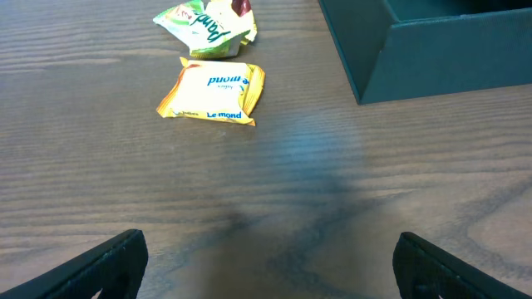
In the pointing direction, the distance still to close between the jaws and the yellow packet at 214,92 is 14.4 centimeters.
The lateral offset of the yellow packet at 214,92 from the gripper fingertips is 4.2 centimeters to the left.
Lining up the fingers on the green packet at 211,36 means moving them 4.9 centimeters to the left and 5.8 centimeters up.
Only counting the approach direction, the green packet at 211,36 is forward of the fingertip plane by 18.5 centimeters.
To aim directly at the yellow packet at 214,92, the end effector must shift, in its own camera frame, up.
